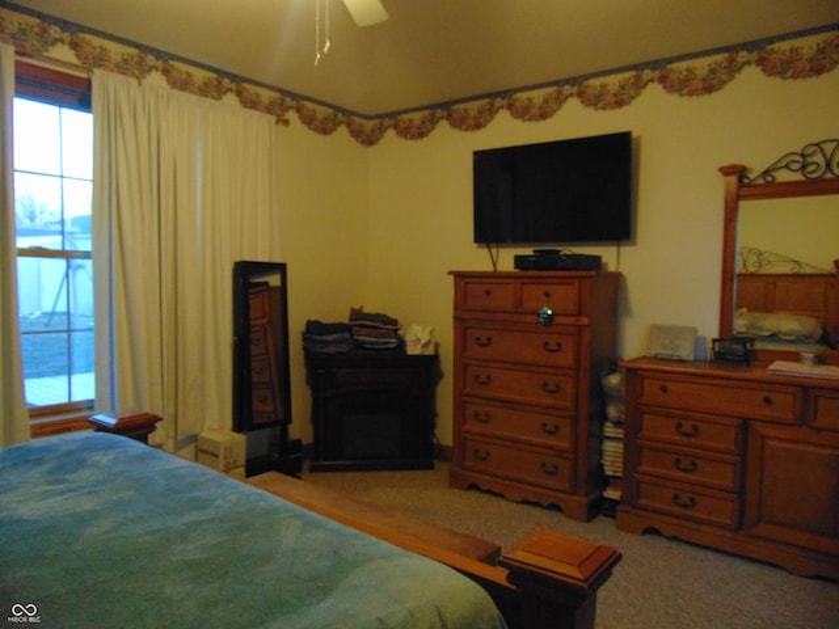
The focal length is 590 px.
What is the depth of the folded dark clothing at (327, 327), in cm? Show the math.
Opposite edges: (304, 326), (350, 330)
True size ≈ 30.7 cm
Size in pixels = √((350 - 304)² + (330 - 326)²) = 46 px
Depth = focal length · true size / size in pixels = 590 · 30.7 / 46 = 393.8 cm
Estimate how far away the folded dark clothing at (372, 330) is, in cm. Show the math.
Opposite edges: (351, 329), (398, 332)
True size ≈ 31.5 cm
Size in pixels = √((398 - 351)² + (332 - 329)²) = 47 px
Depth = focal length · true size / size in pixels = 590 · 31.5 / 47 = 395.4 cm
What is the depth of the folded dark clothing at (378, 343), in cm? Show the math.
Opposite edges: (355, 342), (401, 345)
True size ≈ 31.1 cm
Size in pixels = √((401 - 355)² + (345 - 342)²) = 46 px
Depth = focal length · true size / size in pixels = 590 · 31.1 / 46 = 398.9 cm
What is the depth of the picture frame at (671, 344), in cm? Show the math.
Opposite edges: (647, 342), (696, 342)
True size ≈ 26.3 cm
Size in pixels = 696 - 647 = 49 px
Depth = focal length · true size / size in pixels = 590 · 26.3 / 49 = 316.7 cm
